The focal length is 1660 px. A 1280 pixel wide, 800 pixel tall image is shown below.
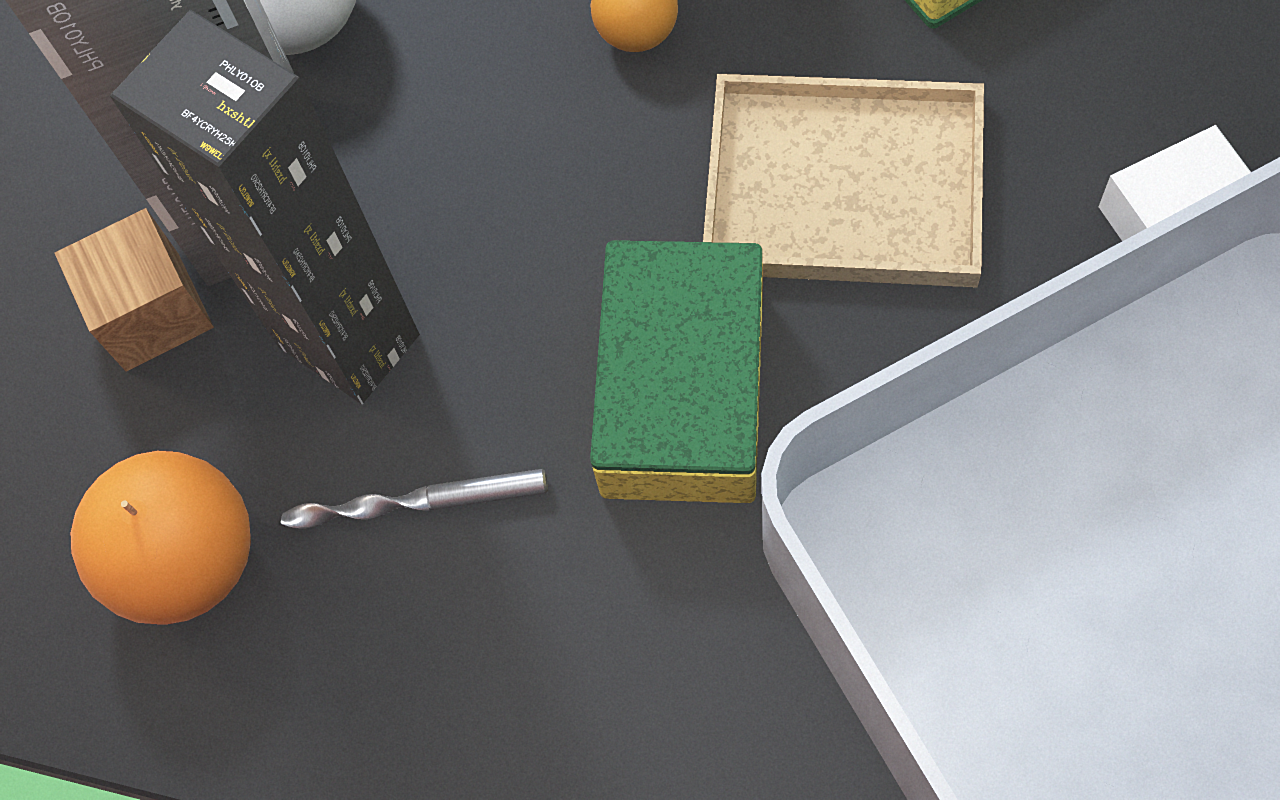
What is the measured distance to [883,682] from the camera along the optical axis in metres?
0.57

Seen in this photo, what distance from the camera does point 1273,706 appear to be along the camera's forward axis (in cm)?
61.3

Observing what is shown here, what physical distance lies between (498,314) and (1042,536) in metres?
0.24

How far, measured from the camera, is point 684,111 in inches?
28.79

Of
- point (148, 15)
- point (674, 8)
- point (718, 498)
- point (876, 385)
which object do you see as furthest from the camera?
point (674, 8)

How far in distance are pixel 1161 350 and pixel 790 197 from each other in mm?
165

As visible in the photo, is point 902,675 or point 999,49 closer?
point 902,675

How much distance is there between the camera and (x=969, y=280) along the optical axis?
684 millimetres

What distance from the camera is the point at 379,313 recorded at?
2.151ft

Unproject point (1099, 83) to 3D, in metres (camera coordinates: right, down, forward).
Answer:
(0.200, -0.138, 0.722)

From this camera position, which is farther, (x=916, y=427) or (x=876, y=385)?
(x=916, y=427)

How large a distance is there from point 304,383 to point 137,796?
177mm

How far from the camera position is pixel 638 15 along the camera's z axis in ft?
2.34

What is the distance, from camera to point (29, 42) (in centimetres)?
77.0

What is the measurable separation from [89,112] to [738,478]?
0.888 feet

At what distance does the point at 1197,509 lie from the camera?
644mm

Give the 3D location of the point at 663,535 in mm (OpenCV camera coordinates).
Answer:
(9, 54, 658)

